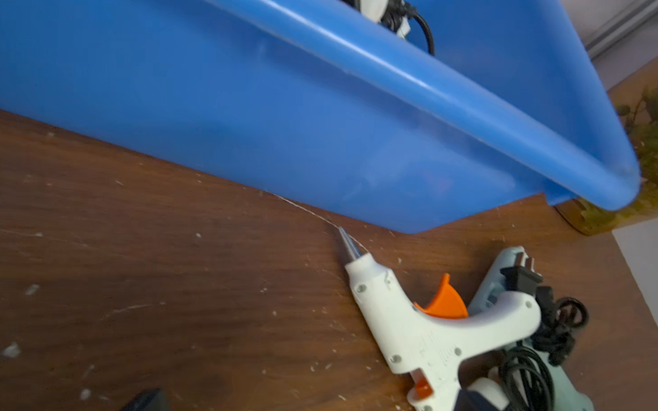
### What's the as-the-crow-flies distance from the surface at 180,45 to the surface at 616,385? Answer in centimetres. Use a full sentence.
The distance separating the surface at 180,45 and the surface at 616,385 is roughly 46.6cm.

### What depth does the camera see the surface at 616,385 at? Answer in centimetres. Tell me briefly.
The camera depth at the surface at 616,385 is 32.4cm.

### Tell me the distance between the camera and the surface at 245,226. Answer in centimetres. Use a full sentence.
The z-distance from the camera to the surface at 245,226 is 18.4cm.

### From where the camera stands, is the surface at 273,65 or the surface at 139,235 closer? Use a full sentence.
When the surface at 273,65 and the surface at 139,235 are compared by distance to the camera, the closer is the surface at 273,65.

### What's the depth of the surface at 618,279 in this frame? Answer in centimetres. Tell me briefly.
Measured from the camera, the surface at 618,279 is 42.7cm away.

